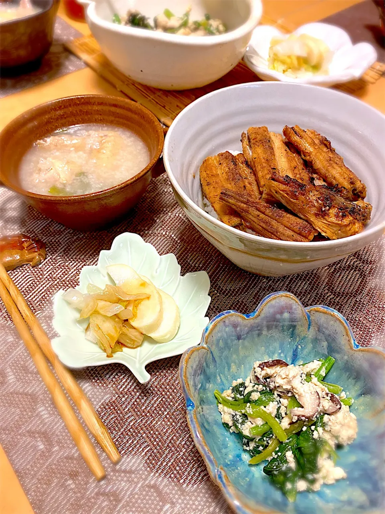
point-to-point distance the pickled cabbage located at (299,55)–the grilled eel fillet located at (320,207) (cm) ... 24.0
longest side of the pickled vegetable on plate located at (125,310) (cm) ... 7.6
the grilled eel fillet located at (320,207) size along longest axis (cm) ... 6.8
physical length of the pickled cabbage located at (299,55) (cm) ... 6.1
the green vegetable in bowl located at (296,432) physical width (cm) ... 7.8
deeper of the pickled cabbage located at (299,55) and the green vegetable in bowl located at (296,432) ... pickled cabbage
